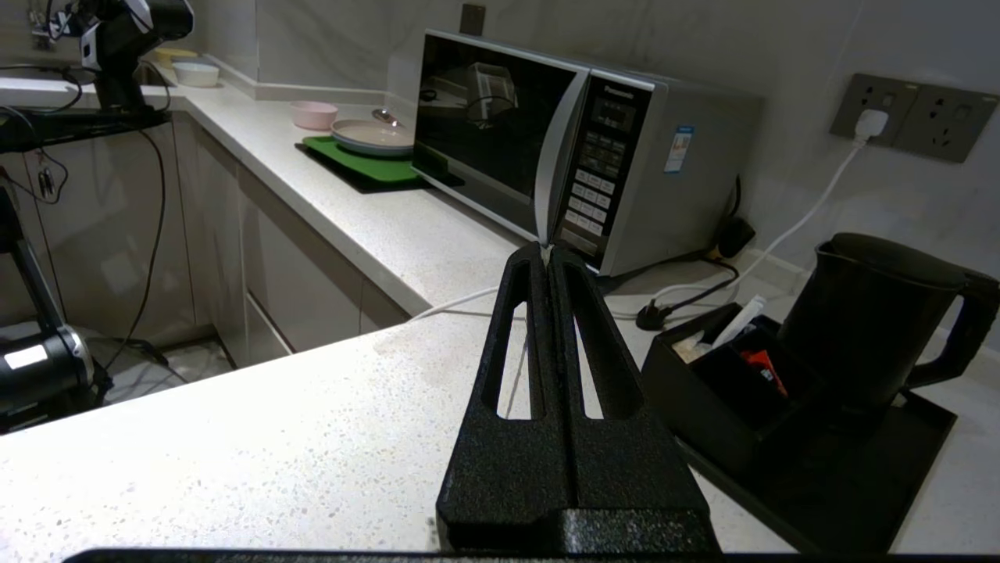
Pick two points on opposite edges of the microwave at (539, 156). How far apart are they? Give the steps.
Actual size ≈ 56.2 cm
Edge pixels: (415, 130), (730, 196)
Apparent size = √((730 − 415)² + (196 − 130)²) = 322 px
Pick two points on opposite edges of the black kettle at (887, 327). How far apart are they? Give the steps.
Actual size ≈ 18.4 cm
Edge pixels: (804, 289), (967, 365)
Apparent size = √((967 − 804)² + (365 − 289)²) = 180 px
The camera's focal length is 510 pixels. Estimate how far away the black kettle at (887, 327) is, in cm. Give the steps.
Distance from the camera = focal length × actual size ÷ apparent size = 510 × 18.4 ÷ 180 = 52.1 cm
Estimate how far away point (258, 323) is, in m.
1.268
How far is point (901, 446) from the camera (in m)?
0.529
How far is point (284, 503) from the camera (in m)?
0.358
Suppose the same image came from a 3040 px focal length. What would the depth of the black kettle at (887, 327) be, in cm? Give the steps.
Distance from the camera = focal length × actual size ÷ apparent size = 3040 × 18.4 ÷ 180 = 310.8 cm
